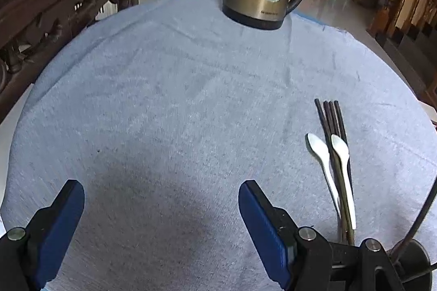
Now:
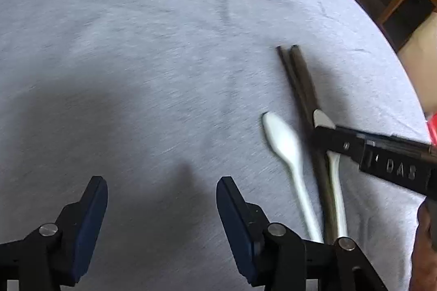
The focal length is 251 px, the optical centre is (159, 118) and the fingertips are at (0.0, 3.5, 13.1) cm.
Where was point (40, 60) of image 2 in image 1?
[183, 92]
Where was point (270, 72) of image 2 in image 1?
[313, 113]
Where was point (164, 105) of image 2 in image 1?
[252, 123]
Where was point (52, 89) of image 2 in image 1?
[192, 107]
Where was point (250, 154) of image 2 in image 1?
[298, 153]
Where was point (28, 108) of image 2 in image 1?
[178, 115]
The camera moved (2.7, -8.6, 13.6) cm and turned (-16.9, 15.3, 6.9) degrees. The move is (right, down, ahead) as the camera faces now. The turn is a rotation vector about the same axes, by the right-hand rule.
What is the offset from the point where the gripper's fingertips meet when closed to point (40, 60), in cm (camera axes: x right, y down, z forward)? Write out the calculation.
Same point in image 1: (183, 92)
Lens distortion: too large to triangulate
Depth ≈ 17.3 cm
Right of the camera ≈ -9.1 cm
Down from the camera ≈ -4.5 cm
Offset = (right, down, depth) − fingertips = (-9.1, -4.5, 17.3) − (0.0, 3.5, 13.1) = (-9.1, -8.0, 4.2) cm
Between the fingers? no
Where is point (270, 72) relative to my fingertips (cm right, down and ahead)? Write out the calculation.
Same point in image 1: (313, 113)
Lens distortion: large, but it has little effect on this depth
With the camera's turn undone = (313, 113) rotated by (16.9, -15.3, -6.9) degrees = (232, 27)
Disparity in y = 27 − 72 = -45 px
Pixels from centre = 27 − 118 = -91 px
Depth = (focal length × move down − pixels from centre × move ahead) ÷ disparity = (251 × (-8.6) − (-91) × 13.6) ÷ (-45) = (-2158.6 − (-1237.6)) ÷ (-45) = -921 ÷ (-45) = 20.5 cm
Right of the camera ≈ 9.8 cm
Down from the camera ≈ -4.1 cm
Offset = (right, down, depth) − fingertips = (9.8, -4.1, 20.5) − (0.0, 3.5, 13.1) = (9.8, -7.6, 7.4) cm
Between the fingers? no
